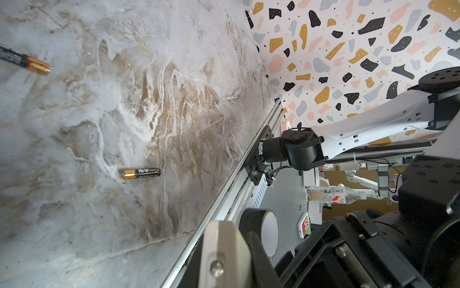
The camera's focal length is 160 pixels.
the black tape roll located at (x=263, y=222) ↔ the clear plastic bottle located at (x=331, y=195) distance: 57.5 centimeters
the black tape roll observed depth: 32.1 centimeters
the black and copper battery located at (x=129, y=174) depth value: 18.2 centimeters
